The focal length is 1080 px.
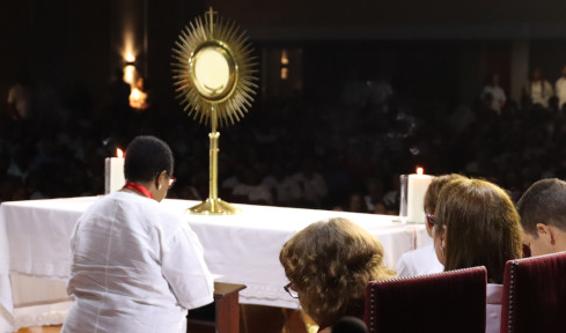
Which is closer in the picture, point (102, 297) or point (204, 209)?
point (102, 297)

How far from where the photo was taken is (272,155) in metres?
9.70

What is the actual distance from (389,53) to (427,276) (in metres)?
7.42

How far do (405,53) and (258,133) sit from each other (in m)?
1.51

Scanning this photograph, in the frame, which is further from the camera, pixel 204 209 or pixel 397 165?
pixel 397 165

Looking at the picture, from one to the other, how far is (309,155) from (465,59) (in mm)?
1608

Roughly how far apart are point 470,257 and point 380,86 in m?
7.14

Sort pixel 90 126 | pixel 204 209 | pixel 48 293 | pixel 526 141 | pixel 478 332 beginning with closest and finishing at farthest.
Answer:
1. pixel 478 332
2. pixel 204 209
3. pixel 48 293
4. pixel 526 141
5. pixel 90 126

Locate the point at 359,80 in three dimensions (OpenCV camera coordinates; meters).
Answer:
(0.68, -0.76, 9.59)

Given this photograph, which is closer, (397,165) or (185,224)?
(185,224)

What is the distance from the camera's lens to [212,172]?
4.44m

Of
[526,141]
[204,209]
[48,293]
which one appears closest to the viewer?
[204,209]

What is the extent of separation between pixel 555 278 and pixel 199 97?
2.31m

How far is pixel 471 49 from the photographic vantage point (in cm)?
891

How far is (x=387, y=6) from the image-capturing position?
9307 millimetres

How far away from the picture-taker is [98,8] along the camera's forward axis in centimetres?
1029

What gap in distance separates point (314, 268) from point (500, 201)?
531 millimetres

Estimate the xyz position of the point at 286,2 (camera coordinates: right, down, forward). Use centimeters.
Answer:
(3, -146, 972)

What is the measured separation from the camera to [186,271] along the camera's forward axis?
3030mm

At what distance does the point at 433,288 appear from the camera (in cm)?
214

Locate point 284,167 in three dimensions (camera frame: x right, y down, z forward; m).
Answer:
(0.01, 0.01, 9.61)

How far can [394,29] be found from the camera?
930 cm

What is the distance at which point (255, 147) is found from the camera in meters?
9.72
